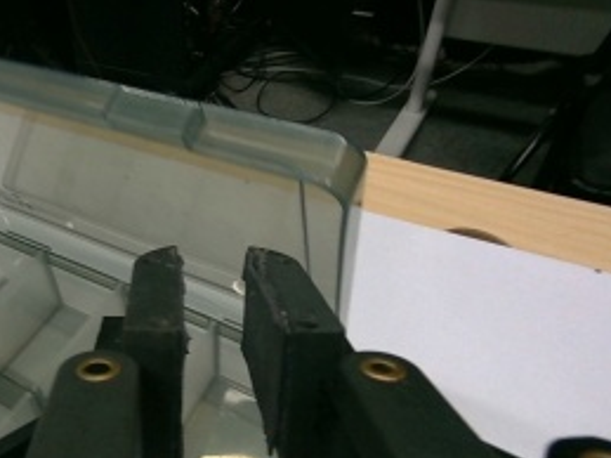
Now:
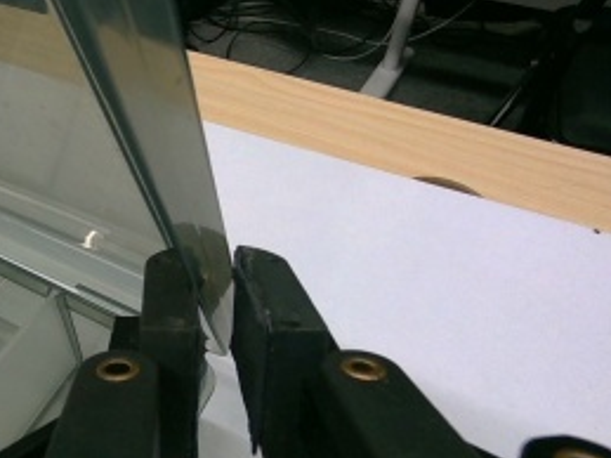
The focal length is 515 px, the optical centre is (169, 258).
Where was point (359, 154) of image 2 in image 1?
[403, 211]
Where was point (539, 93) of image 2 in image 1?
[558, 138]
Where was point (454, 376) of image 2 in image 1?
[491, 381]
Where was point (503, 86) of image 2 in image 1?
[525, 123]
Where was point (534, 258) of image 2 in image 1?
[549, 293]
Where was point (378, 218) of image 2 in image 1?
[425, 264]
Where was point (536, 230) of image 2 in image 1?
[550, 271]
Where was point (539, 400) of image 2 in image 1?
[556, 397]
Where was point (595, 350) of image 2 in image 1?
[599, 361]
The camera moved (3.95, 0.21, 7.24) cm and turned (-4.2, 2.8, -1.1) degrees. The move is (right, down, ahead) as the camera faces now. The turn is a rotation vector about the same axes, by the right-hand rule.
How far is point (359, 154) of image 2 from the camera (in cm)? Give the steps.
In image 1: (403, 211)
Lens distortion: small
With the camera's turn undone = (403, 211) rotated by (4.2, -2.8, 1.1) degrees = (376, 178)
Disparity in y = 178 - 154 = 24 px
Pixels from centre = 178 - 258 = -80 px
Depth = (focal length * move down - pixels from centre * move ahead) / disparity = (515 * 0.21 - (-80) * 7.24) / 24 = (108.15 - (-579.2)) / 24 = 687.35 / 24 = 28.6 cm
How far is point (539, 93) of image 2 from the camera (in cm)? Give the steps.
In image 1: (558, 138)
Lens distortion: small
With the camera's turn undone = (558, 138) rotated by (4.2, -2.8, 1.1) degrees = (529, 110)
Disparity in y = 110 - 93 = 17 px
Pixels from centre = 110 - 258 = -148 px
Depth = (focal length * move down - pixels from centre * move ahead) / disparity = (515 * 0.21 - (-148) * 7.24) / 17 = (108.15 - (-1071.52)) / 17 = 1179.67 / 17 = 69.4 cm
